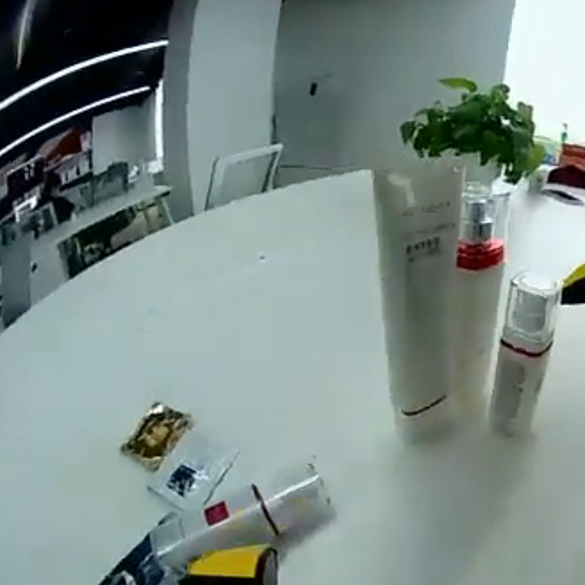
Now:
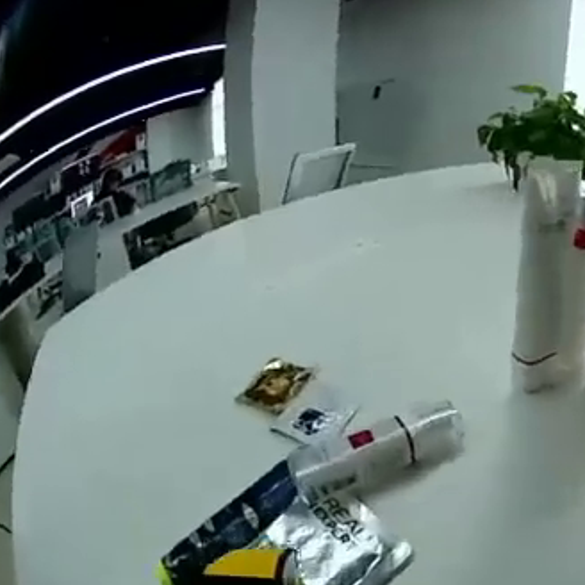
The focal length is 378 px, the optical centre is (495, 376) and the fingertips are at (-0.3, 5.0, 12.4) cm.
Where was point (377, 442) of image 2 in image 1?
[233, 519]
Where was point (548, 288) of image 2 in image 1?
[427, 324]
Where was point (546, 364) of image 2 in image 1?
[434, 411]
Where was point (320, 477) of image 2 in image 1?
[177, 556]
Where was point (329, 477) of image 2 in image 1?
[187, 556]
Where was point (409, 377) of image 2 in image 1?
[284, 425]
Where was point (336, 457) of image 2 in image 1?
[192, 534]
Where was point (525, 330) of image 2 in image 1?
[402, 376]
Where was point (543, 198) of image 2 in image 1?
[399, 211]
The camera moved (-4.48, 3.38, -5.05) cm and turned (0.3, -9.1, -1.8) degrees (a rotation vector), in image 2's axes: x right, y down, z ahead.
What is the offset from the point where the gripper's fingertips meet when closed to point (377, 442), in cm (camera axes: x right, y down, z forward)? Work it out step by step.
Same point in image 1: (233, 519)
Lens distortion: too large to triangulate
Estimated depth ≈ 23.4 cm
Right of the camera ≈ -7.6 cm
Down from the camera ≈ 4.3 cm
Offset = (right, down, depth) − fingertips = (-7.6, 4.3, 23.4) − (-0.3, 5.0, 12.4) = (-7.3, -0.7, 11.0) cm
Would the fingertips close on that exact spot? no
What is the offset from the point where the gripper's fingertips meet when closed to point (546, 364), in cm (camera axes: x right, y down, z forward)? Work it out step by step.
Same point in image 1: (434, 411)
Lens distortion: small
Without the rotation = (434, 411) rotated by (-0.3, 9.1, 1.8) degrees = (493, 412)
Disparity in x = 493 − 546 = -53 px
Pixels from centre = 493 − 495 = -2 px
Depth = (focal length × move right − pixels from centre × move ahead) ÷ disparity = (378 × (-4.48) − (-2) × (-5.05)) ÷ (-53) = (-1693.44 − 10.1) ÷ (-53) = -1703.54 ÷ (-53) = 32.1 cm
Right of the camera = (x − centre x) × depth ÷ focal length = (546 − 495) × 32.1 ÷ 378 = 4.3 cm
Down from the camera = (y − centre y) × depth ÷ focal length = (364 − 376) × 32.1 ÷ 378 = -1.0 cm
Offset = (right, down, depth) − fingertips = (4.3, -1.0, 32.1) − (-0.3, 5.0, 12.4) = (4.6, -6.0, 19.7) cm
Would the fingertips close on that exact spot? no
